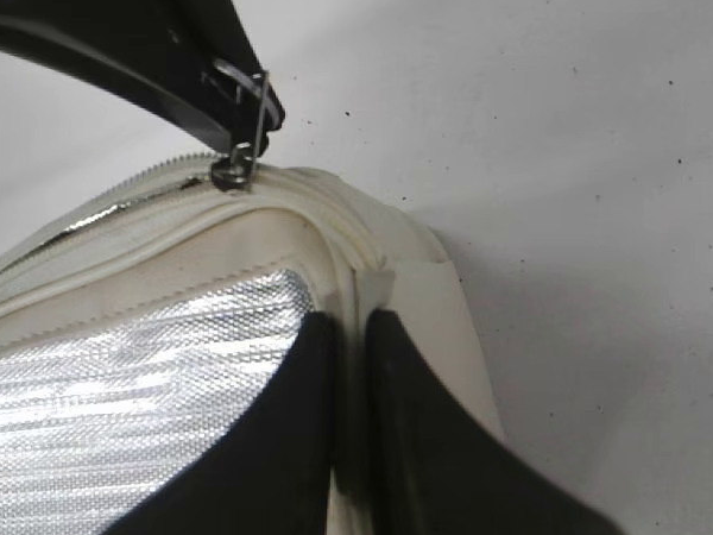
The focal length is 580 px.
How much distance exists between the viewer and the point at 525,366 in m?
0.24

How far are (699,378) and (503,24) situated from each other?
6.15 inches

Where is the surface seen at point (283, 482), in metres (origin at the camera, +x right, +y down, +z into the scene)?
(-0.008, 0.024, 0.067)

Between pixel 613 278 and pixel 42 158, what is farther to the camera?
pixel 42 158

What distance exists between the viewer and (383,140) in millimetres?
256

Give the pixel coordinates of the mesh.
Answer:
[156, 369]

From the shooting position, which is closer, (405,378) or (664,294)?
(405,378)

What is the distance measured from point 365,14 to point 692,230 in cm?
16.2

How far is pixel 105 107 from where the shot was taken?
309 mm

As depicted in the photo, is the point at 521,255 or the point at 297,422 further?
the point at 521,255

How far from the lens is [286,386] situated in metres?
0.09

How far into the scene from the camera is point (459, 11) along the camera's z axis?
0.24 metres

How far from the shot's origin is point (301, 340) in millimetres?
105

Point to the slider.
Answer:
[233, 167]

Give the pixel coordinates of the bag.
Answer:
[441,321]

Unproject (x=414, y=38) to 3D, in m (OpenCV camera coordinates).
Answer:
(0.025, -0.100, 0.251)

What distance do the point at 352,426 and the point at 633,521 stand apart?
0.17m

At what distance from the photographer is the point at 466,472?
6.9cm

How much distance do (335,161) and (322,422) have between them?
0.19 m

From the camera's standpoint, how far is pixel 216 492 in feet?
0.21
